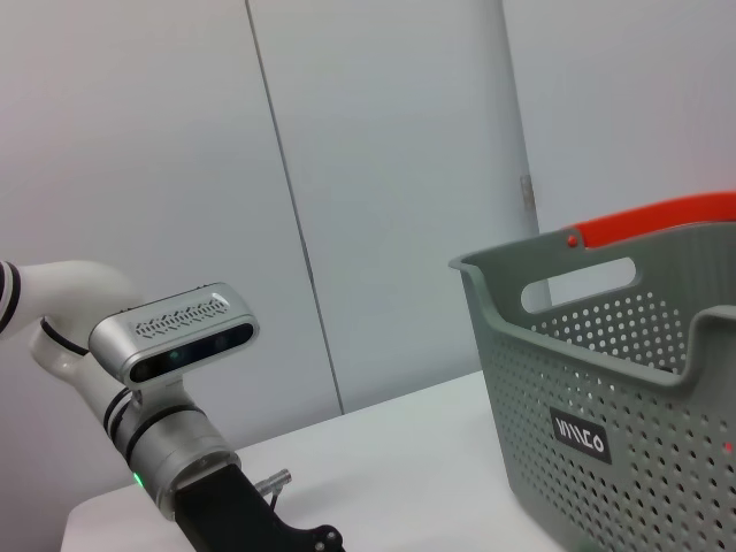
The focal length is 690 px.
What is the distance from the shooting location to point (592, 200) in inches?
30.52

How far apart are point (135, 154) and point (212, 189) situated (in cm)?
8.8

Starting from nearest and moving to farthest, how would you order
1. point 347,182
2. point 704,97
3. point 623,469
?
point 623,469, point 704,97, point 347,182

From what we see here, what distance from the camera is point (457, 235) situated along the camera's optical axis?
88.6cm

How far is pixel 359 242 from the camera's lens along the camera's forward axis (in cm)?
85.4

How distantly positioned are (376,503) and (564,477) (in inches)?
8.29

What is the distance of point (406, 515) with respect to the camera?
1.890 ft

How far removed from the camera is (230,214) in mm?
802

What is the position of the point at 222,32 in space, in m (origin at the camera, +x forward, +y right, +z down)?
(0.773, -0.168, -0.272)

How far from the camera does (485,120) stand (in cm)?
87.2

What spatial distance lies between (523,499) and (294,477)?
0.849 feet

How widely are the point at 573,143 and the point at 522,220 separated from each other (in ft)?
0.480

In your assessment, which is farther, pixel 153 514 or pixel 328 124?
pixel 328 124

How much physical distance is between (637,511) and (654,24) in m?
0.450

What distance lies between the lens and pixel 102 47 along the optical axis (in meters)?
0.742

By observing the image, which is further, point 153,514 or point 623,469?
point 153,514

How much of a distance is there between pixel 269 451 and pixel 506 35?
0.563 metres

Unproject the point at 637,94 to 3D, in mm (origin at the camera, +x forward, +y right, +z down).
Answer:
(674, 252, -177)

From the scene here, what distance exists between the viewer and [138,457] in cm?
45.4

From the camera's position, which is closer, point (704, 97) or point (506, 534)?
point (506, 534)

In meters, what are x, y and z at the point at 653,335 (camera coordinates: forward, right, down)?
(0.613, 0.243, 0.049)

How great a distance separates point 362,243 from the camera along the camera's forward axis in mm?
855

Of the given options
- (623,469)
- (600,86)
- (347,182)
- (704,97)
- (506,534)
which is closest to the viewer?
(623,469)
